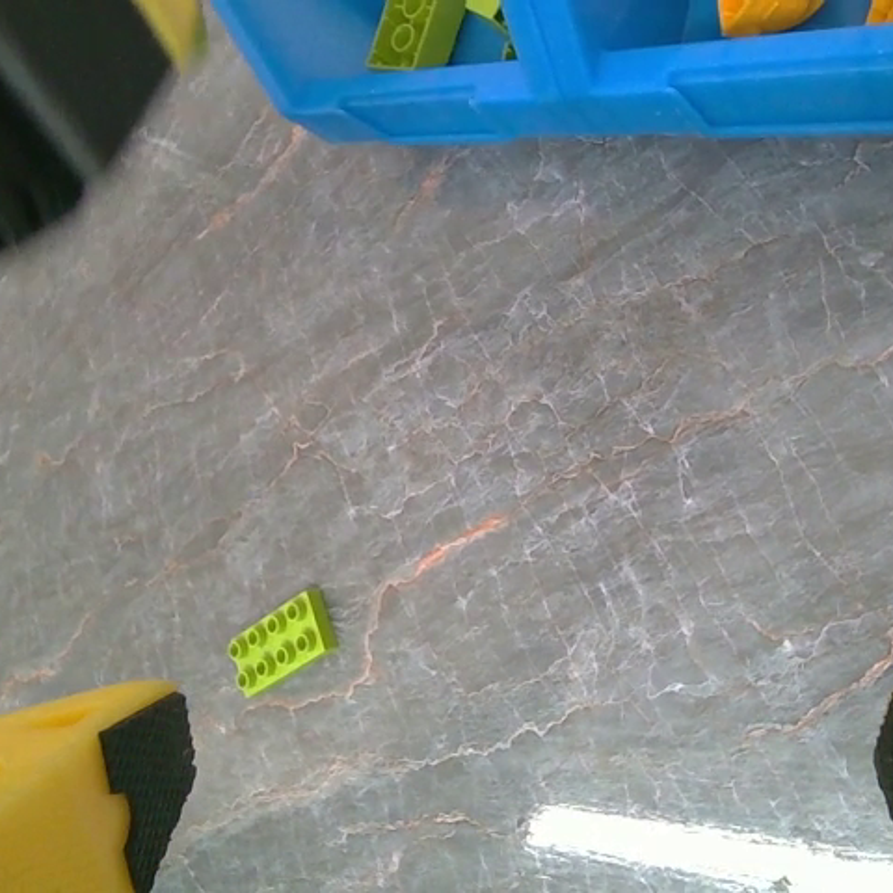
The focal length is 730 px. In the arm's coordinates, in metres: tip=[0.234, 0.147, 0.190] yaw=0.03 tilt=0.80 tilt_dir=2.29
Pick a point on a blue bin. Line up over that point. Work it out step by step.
Blue bin: pixel (607, 66)
Going straight down, the gripper lands at: (825, 607)
Gap right in the picture: about -0.047 m
Gap up in the picture: about 0.177 m
Picture right, in the arm's axes = (cos(yaw), sin(yaw)) = (cos(0.03), sin(0.03)) = (1.000, 0.030)
Picture up, in the arm's axes = (-sin(yaw), cos(yaw)) = (-0.030, 1.000)
Move = gap right * picture right + gap up * picture up = -0.047 * (1.000, 0.030) + 0.177 * (-0.030, 1.000) = (-0.052, 0.176) m
Goal = tip + move = (0.234, 0.147) + (-0.052, 0.176) = (0.182, 0.323) m
Length of the move = sqrt((-0.052)^2 + 0.176^2) = 0.184 m
Lined up before moving (within 0.02 m)? 0.184 >= 0.02, so no
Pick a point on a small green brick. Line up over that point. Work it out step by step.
Small green brick: pixel (272, 650)
Going straight down, the gripper lands at: (825, 607)
Gap right in the picture: about -0.261 m
Gap up in the picture: about -0.032 m
Picture right, in the arm's axes = (cos(yaw), sin(yaw)) = (cos(0.03), sin(0.03)) = (1.000, 0.030)
Picture up, in the arm's axes = (-sin(yaw), cos(yaw)) = (-0.030, 1.000)
Move = gap right * picture right + gap up * picture up = -0.261 * (1.000, 0.030) + (-0.032) * (-0.030, 1.000) = (-0.260, -0.040) m
Goal = tip + move = (0.234, 0.147) + (-0.260, -0.040) = (-0.026, 0.107) m
Length of the move = sqrt((-0.260)^2 + (-0.040)^2) = 0.263 m
Lined up before moving (within 0.02 m)? 0.263 >= 0.02, so no
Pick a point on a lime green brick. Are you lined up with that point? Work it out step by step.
Lime green brick: pixel (417, 28)
Going straight down, the gripper lands at: (825, 607)
Gap right in the picture: about -0.158 m
Gap up in the picture: about 0.258 m
Picture right, in the arm's axes = (cos(yaw), sin(yaw)) = (cos(0.03), sin(0.03)) = (1.000, 0.030)
Picture up, in the arm's axes = (-sin(yaw), cos(yaw)) = (-0.030, 1.000)
Move = gap right * picture right + gap up * picture up = -0.158 * (1.000, 0.030) + 0.258 * (-0.030, 1.000) = (-0.166, 0.253) m
Goal = tip + move = (0.234, 0.147) + (-0.166, 0.253) = (0.068, 0.400) m
Length of the move = sqrt((-0.166)^2 + 0.253^2) = 0.303 m
Lined up (within 0.02 m)? 0.303 >= 0.02, so no
